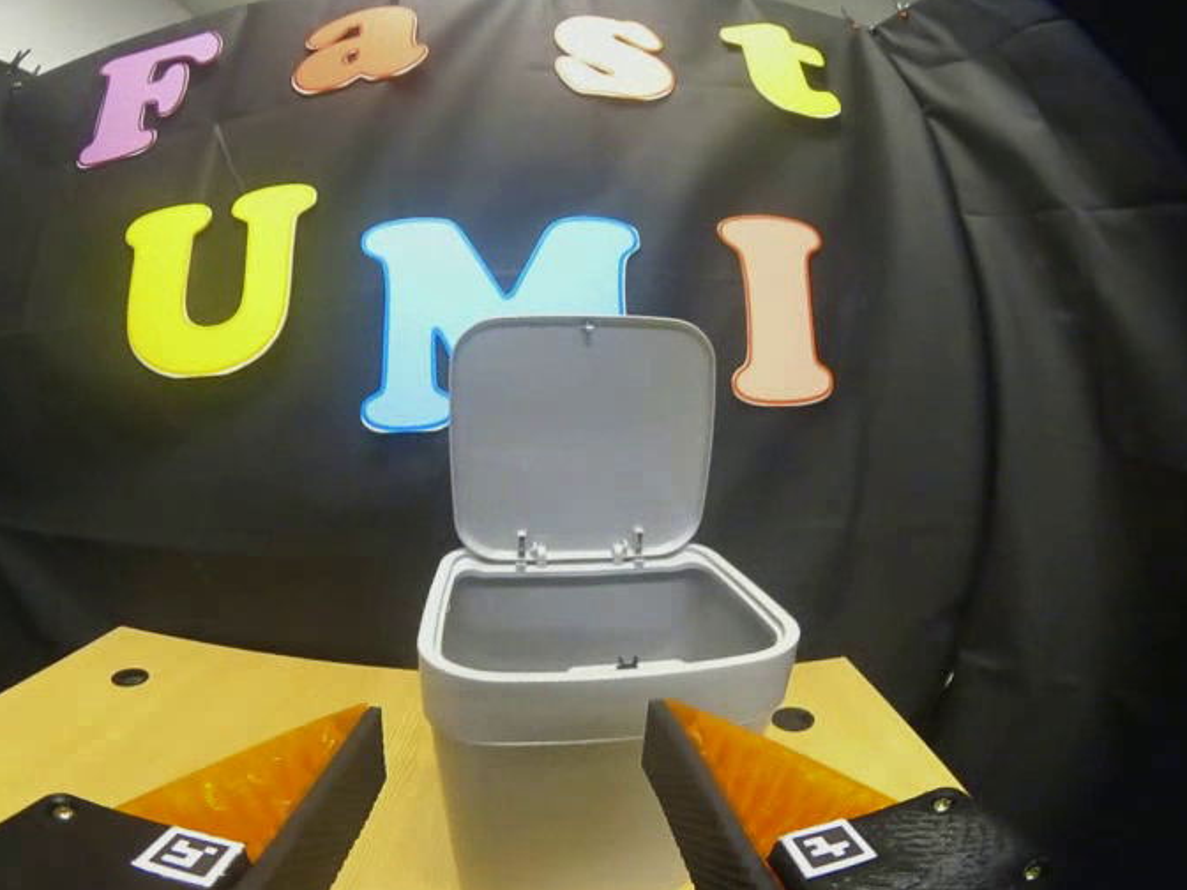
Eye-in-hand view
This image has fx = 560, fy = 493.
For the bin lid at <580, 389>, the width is 19.9 centimetres.
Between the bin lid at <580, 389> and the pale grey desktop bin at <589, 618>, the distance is 20.1 centimetres.
